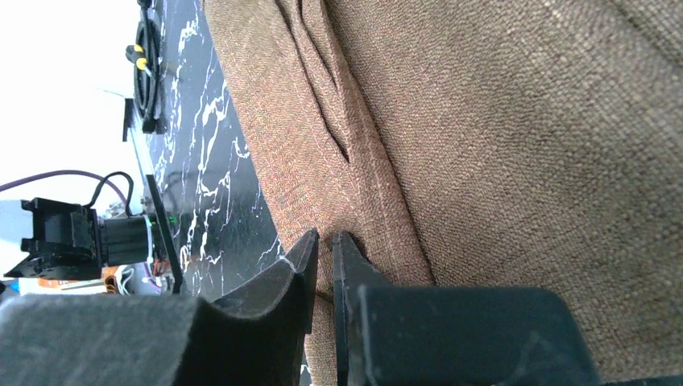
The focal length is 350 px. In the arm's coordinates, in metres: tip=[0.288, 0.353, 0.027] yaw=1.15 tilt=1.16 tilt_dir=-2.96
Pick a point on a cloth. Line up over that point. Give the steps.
Cloth: pixel (463, 125)
Spot straight below the gripper: (326, 237)
Gap right in the image ≈ 0.064 m
Gap up in the image ≈ 0.038 m
Image right, in the arm's axes = (cos(yaw), sin(yaw)) = (cos(1.15), sin(1.15)) = (0.408, 0.913)
Image up, in the arm's axes = (-sin(yaw), cos(yaw)) = (-0.913, 0.408)
Move = gap right × image right + gap up × image up = 0.064 × (0.408, 0.913) + 0.038 × (-0.913, 0.408) = (-0.009, 0.074) m
New position = tip + move = (0.288, 0.353) + (-0.009, 0.074) = (0.279, 0.427) m
Distance to move = √((-0.009)² + 0.074²) = 0.075 m
Lined up before moving (within 0.02 m)? 0.075 ≥ 0.02, so no
